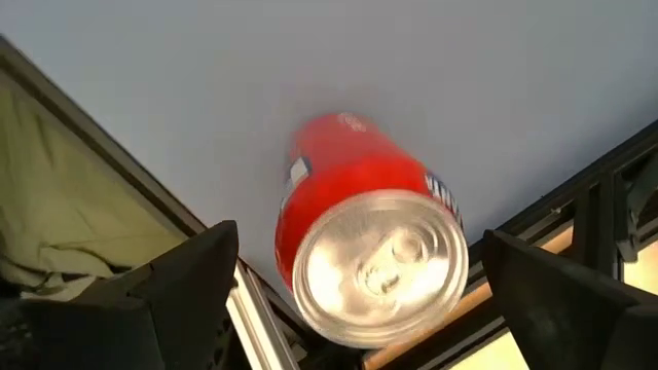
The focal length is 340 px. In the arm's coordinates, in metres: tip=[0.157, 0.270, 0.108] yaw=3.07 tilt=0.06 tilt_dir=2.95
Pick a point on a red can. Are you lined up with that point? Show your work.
Red can: at (366, 242)
Spot straight below the gripper: (365, 243)
Offset right in the picture ≈ -0.001 m
Offset up in the picture ≈ 0.005 m
Picture right, in the arm's axes = (cos(yaw), sin(yaw)) = (cos(3.07), sin(3.07)) = (-0.997, 0.072)
Picture up, in the arm's axes = (-sin(yaw), cos(yaw)) = (-0.072, -0.997)
Move = offset right × picture right + offset up × picture up = -0.001 × (-0.997, 0.072) + 0.005 × (-0.072, -0.997) = (0.001, -0.005) m
Target = tip + move = (0.157, 0.270) + (0.001, -0.005) = (0.158, 0.265) m
Distance to move = √(0.001² + (-0.005)²) = 0.005 m
Lined up (within 0.02 m)? 0.005 < 0.02, so yes
